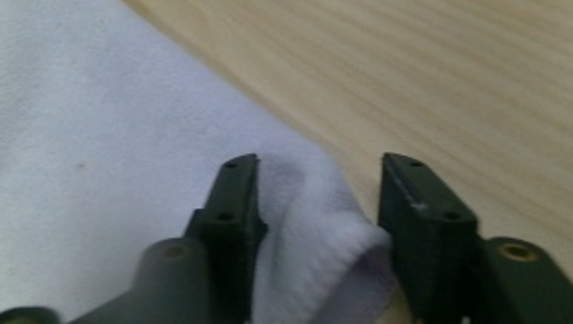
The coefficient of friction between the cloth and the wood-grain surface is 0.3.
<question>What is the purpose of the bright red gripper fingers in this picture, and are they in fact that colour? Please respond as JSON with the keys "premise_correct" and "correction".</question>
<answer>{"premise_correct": false, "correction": "The gripper fingers are black, not bright red."}</answer>
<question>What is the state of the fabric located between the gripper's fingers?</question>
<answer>Bunched up and folded</answer>
<question>Camera-to-pixel column 226, row 26 range?</question>
<answer>150 millimeters</answer>
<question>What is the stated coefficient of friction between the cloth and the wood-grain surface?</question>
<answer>The stated coefficient of friction is 0.3.</answer>
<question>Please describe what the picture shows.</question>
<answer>The picture shows a black robotic gripper with its two fingers on either side of a fold of pale, soft cloth lying on a light wood-grain surface.</answer>
